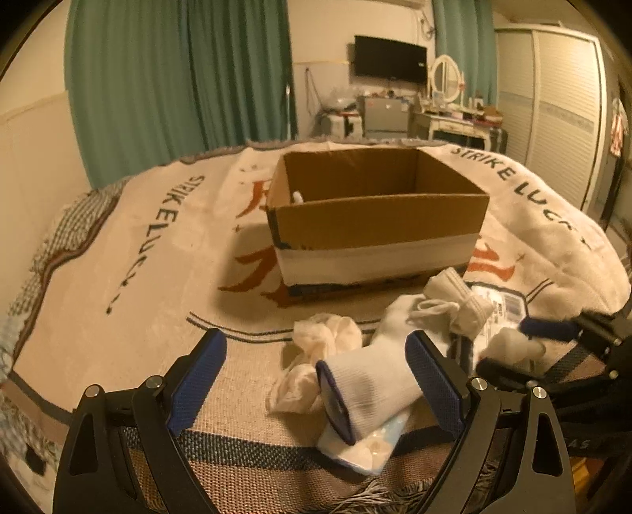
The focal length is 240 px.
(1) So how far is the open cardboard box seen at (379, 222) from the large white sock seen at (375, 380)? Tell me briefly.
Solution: Approximately 123 mm.
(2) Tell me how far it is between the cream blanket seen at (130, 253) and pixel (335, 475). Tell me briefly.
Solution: That's roughly 394 mm.
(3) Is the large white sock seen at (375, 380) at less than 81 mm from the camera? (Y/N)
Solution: N
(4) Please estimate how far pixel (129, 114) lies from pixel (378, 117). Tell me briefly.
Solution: Roughly 1785 mm.
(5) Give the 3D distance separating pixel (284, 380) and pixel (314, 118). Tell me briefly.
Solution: Somewhere around 2302 mm.
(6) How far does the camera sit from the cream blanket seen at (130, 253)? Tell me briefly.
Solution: Looks like 308 mm.
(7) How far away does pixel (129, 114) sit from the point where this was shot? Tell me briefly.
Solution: The depth is 840 mm.
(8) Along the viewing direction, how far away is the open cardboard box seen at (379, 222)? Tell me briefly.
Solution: 195 mm or so.
